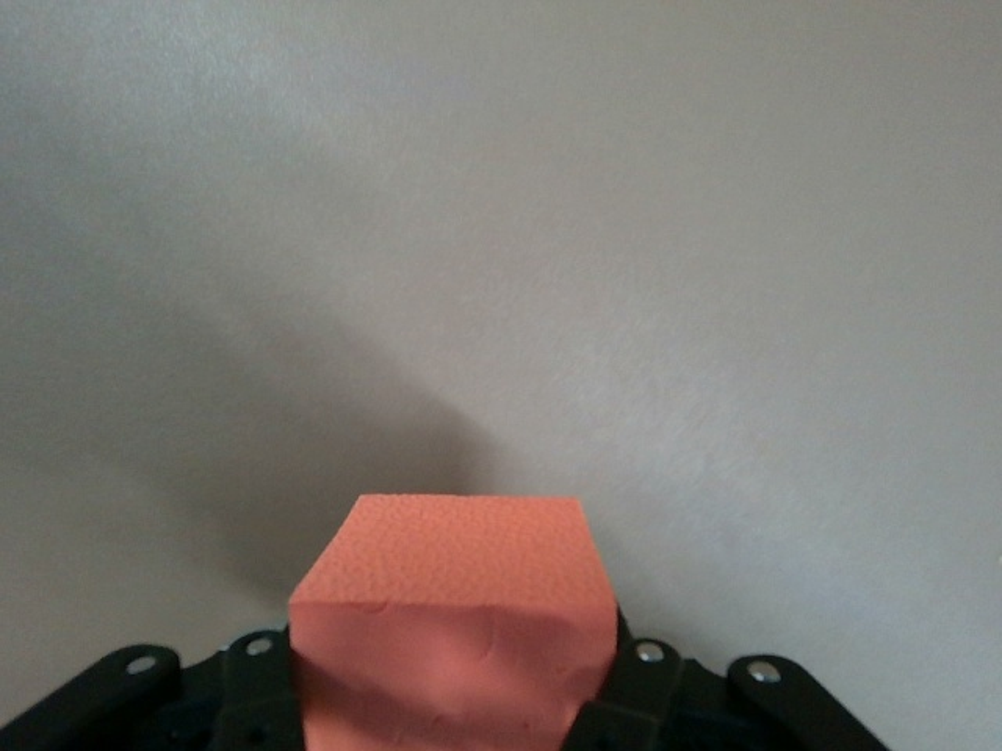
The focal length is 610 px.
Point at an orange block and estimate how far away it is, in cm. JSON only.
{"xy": [454, 618], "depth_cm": 10.6}
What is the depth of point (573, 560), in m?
0.122
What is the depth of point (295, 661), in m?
0.107
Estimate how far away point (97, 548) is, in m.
0.194
